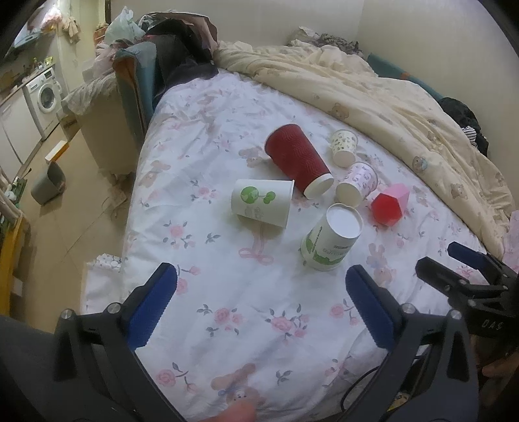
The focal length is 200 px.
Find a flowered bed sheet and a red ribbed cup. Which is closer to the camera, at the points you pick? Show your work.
Flowered bed sheet: at (263, 328), depth ≈ 20.4 cm
Red ribbed cup: at (287, 145), depth ≈ 33.6 cm
Comparison: 20.4 < 33.6
Closer to the camera: flowered bed sheet
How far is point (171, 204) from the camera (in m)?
0.285
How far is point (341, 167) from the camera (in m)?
0.421
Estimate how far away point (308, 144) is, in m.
0.341
